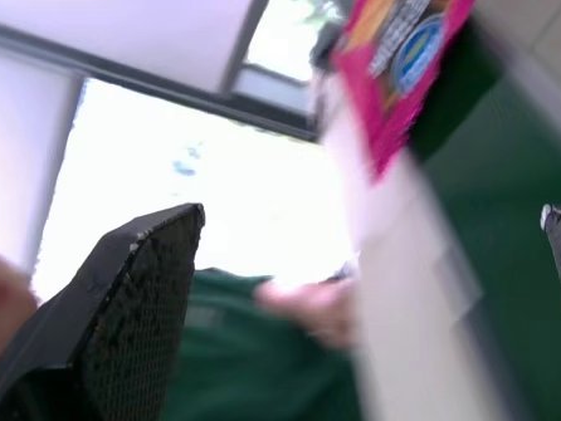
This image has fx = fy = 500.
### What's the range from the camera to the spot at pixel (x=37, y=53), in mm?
Close to 1008 mm.

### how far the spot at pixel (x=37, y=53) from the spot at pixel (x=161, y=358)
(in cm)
~108.8 cm

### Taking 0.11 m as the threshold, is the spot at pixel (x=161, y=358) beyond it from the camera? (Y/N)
N

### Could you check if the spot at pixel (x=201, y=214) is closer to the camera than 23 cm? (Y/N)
Y

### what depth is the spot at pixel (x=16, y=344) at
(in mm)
Estimated at 63 mm.

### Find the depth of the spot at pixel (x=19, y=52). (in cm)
Somewhere near 100.3 cm.

